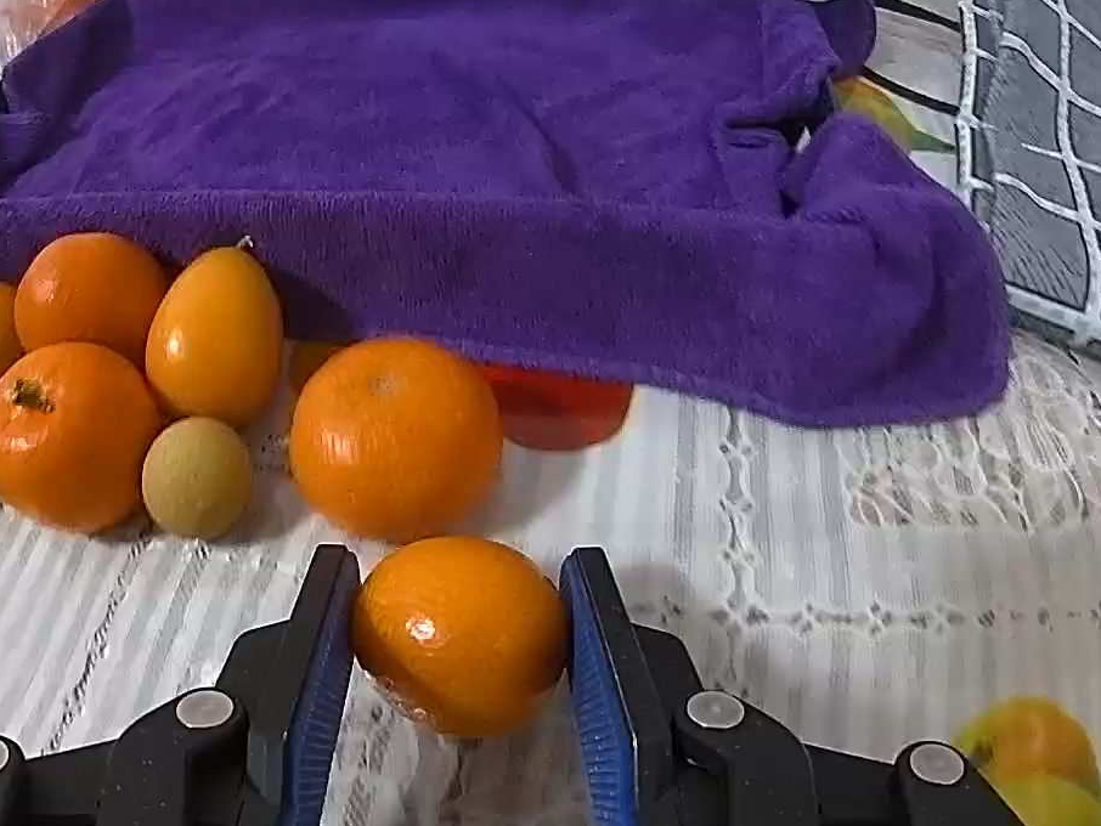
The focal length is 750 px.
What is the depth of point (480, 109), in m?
0.241
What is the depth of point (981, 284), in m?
0.140
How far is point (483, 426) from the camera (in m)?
0.137
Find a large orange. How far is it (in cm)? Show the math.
Pixel: (394, 430)
Edges: (289, 439), (501, 439)
Size in the image = 501 - 289 = 212 px
True size: about 3.9 cm
Distance from the camera = focal length * true size / size in the image = 750 * 3.9 / 212 = 13.8 cm
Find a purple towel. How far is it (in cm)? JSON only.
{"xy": [508, 151], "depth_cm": 22.0}
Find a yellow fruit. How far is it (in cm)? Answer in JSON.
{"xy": [198, 463], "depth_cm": 14.0}
